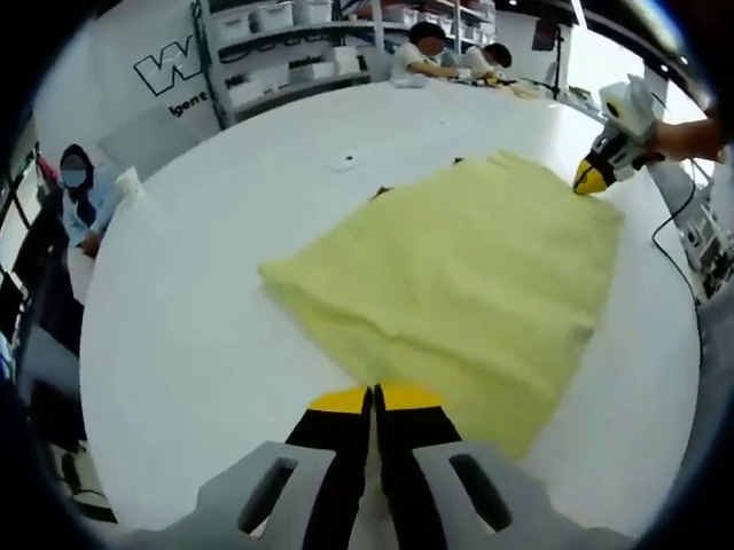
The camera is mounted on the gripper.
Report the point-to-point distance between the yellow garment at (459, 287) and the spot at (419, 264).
I'd say 33 mm.
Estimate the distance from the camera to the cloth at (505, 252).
Close to 173 mm.
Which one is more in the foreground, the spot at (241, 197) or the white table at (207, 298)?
The white table at (207, 298) is the nearer one.
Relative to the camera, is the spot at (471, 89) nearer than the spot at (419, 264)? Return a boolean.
False
